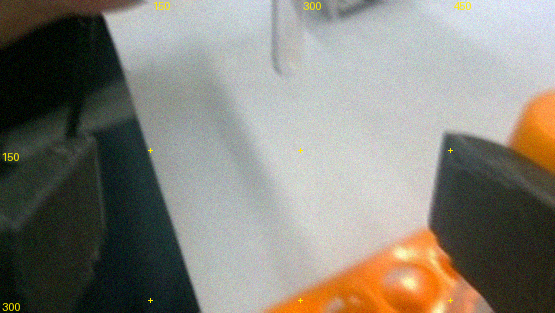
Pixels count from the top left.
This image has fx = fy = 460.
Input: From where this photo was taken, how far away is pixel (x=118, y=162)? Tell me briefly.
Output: Roughly 366 millimeters from the viewpoint.
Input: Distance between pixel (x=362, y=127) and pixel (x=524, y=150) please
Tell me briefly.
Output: Roughly 200 millimeters.
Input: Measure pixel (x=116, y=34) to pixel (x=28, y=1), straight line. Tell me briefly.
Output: It's about 190 millimeters.
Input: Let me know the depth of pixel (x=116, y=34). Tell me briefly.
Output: 443 millimeters, roughly.
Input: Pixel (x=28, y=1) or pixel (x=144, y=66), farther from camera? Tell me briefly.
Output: The farther one is pixel (x=144, y=66).
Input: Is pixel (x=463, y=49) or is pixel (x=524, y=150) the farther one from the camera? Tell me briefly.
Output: Pixel (x=463, y=49).
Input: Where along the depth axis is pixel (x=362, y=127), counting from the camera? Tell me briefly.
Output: It's roughly 284 millimeters from the lens.
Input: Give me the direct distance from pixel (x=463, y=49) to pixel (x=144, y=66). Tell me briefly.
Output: Somewhere around 250 millimeters.
